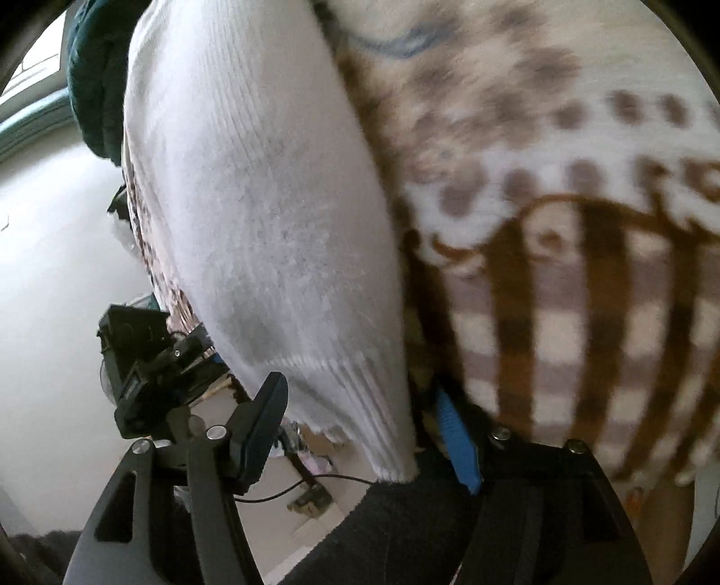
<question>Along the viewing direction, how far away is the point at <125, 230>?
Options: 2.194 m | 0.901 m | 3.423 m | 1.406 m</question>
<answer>1.406 m</answer>
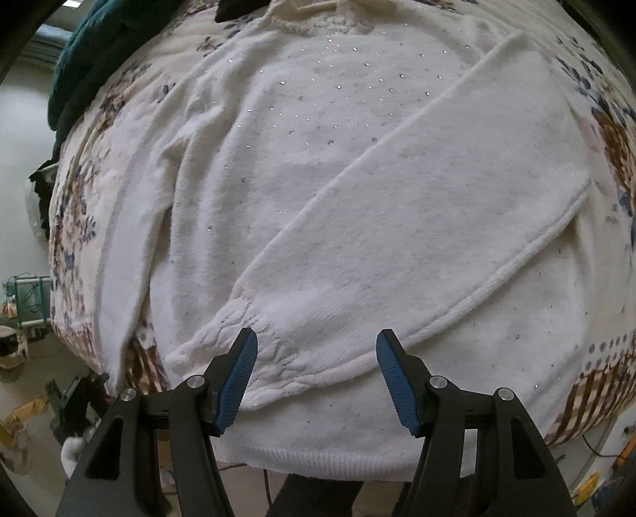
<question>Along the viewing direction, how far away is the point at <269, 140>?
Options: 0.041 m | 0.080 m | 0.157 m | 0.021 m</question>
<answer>0.157 m</answer>
